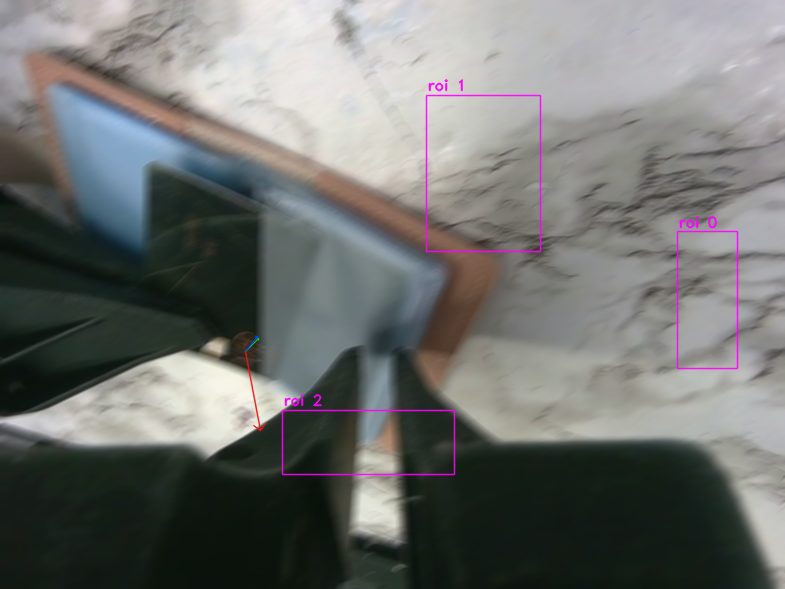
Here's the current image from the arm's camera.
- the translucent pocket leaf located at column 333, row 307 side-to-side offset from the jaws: Left 15 mm.
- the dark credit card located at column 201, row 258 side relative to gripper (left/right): Left.
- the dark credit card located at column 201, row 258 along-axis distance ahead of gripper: 34 mm.
